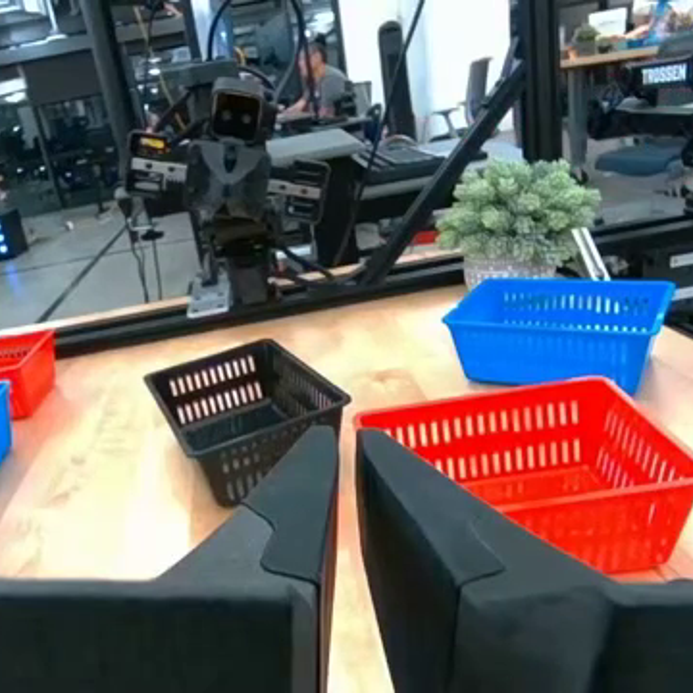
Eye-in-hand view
Looking at this frame, should the TCP go left to align with the blue basket at (541, 330)?
no
Quick check: fingertips to the black basket at (243, 397), along the approach axis, how far?
39.3 cm
How far am I from the red basket at (555, 451), measured at the fingertips?
31.3 cm
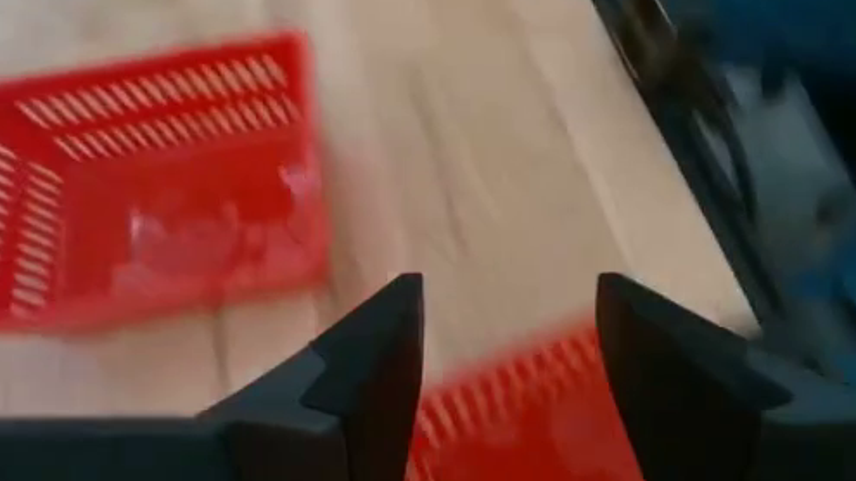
Looking at this frame, should the TCP go left to align with the red basket at (128, 198)?
yes
Quick check: fingertips to the red basket at (128, 198), along the approach axis, how far?
16.5 cm
